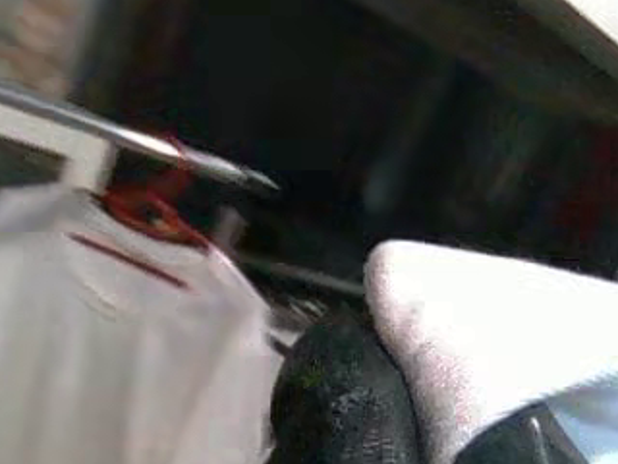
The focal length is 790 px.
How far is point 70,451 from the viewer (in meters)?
0.920

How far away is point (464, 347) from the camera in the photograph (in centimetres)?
7.7

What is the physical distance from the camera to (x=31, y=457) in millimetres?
928

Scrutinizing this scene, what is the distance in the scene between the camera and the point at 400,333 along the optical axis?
0.264 feet

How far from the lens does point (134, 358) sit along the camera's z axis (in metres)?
0.902

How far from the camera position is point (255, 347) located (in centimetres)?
87.1

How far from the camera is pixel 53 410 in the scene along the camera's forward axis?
0.923m

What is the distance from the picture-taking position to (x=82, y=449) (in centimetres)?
91.7

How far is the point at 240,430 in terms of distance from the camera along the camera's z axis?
0.875 meters
